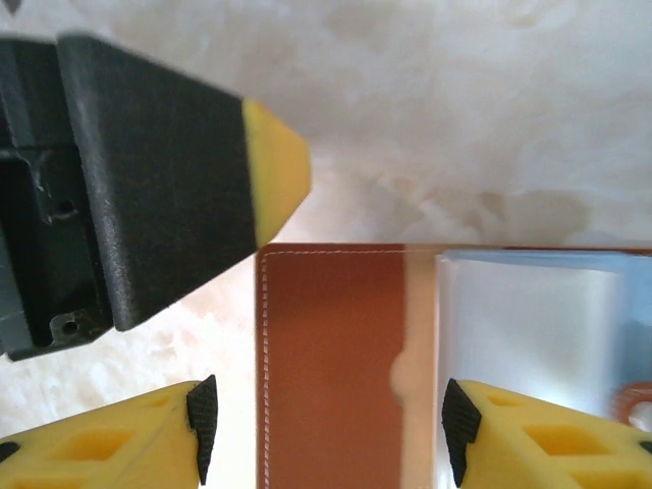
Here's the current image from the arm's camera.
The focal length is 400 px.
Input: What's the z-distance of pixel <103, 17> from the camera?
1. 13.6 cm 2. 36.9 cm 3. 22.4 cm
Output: 3.
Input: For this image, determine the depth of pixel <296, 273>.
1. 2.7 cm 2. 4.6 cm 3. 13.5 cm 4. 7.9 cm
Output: 3.
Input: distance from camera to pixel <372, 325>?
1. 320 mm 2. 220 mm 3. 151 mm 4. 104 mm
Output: 3.
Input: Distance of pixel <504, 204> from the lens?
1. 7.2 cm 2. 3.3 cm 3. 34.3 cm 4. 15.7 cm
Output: 4.
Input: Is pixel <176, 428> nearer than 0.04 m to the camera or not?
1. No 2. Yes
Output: 1.
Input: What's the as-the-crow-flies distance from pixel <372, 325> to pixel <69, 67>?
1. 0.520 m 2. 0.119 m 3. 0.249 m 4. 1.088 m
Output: 2.
